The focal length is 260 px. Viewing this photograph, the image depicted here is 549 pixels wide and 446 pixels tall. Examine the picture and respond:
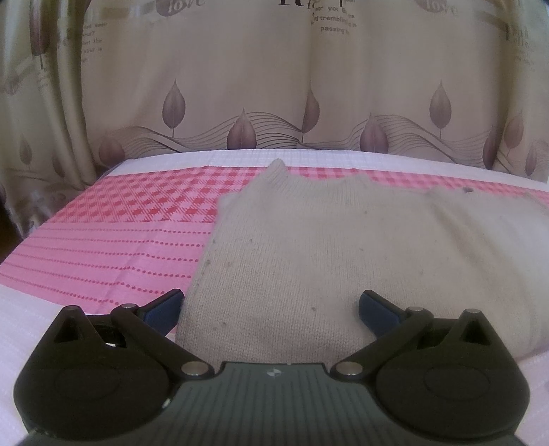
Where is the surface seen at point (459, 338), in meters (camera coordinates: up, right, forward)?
(-0.039, 0.063, 0.066)

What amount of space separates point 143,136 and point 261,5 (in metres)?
0.34

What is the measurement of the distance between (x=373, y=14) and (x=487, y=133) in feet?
1.07

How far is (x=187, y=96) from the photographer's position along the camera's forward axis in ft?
1.42

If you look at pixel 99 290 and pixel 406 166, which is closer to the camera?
pixel 99 290

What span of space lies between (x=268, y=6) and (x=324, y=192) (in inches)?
13.42

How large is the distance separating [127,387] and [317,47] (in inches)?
17.51

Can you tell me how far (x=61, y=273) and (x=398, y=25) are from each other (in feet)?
1.93

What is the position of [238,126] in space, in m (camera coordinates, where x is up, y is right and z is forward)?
(0.178, -0.065, 0.460)

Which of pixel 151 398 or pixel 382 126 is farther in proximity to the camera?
pixel 382 126

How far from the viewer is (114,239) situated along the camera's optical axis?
24.5 centimetres

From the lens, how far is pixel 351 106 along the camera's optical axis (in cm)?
40.7

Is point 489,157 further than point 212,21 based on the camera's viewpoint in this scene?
Yes

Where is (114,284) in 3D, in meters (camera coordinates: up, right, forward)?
(-0.051, -0.137, 0.192)

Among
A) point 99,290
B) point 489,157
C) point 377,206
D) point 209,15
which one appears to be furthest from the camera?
point 489,157

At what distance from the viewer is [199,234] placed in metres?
0.25

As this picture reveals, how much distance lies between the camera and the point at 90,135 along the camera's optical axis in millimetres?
420

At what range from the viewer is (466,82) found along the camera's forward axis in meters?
0.35

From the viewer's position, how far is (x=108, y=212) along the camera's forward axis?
301 millimetres

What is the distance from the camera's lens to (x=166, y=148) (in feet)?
1.61

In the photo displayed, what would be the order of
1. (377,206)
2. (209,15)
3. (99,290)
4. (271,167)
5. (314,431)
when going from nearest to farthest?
(314,431) < (99,290) < (377,206) < (271,167) < (209,15)

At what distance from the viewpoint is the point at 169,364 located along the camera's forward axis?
59mm

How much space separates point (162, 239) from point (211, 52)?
1.132ft
